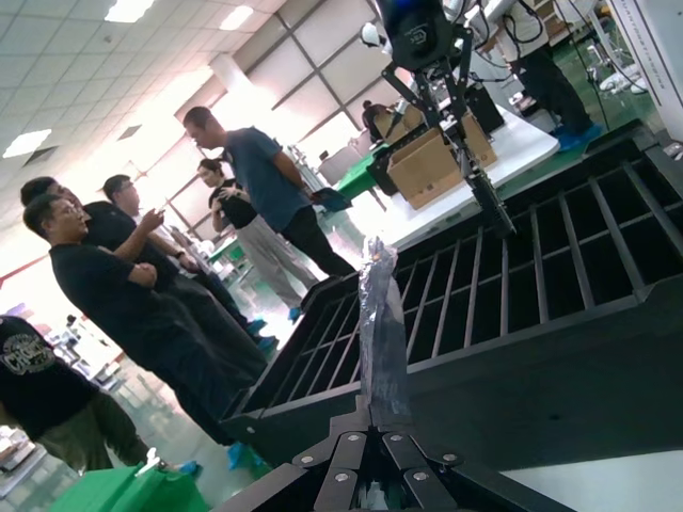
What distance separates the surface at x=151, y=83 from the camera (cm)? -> about 560.3 cm
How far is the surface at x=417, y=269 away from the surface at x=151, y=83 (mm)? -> about 6060 mm
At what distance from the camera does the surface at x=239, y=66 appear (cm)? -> about 653.1 cm
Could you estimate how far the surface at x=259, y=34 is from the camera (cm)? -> about 628.9 cm
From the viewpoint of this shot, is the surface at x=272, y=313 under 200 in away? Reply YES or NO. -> YES
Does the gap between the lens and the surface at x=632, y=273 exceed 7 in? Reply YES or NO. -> YES
